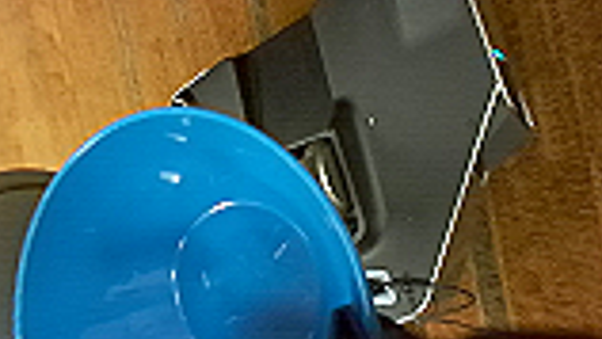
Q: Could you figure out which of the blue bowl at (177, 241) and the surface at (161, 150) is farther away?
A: The blue bowl at (177, 241)
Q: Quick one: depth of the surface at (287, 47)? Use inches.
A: 25.6 in
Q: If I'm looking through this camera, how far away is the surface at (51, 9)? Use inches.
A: 58.8 in
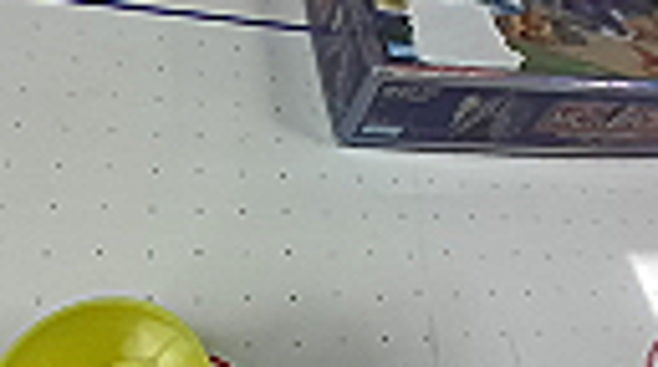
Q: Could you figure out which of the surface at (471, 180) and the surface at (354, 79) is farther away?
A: The surface at (471, 180)
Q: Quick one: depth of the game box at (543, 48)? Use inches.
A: 12.0 in
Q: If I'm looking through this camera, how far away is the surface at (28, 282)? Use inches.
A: 8.5 in
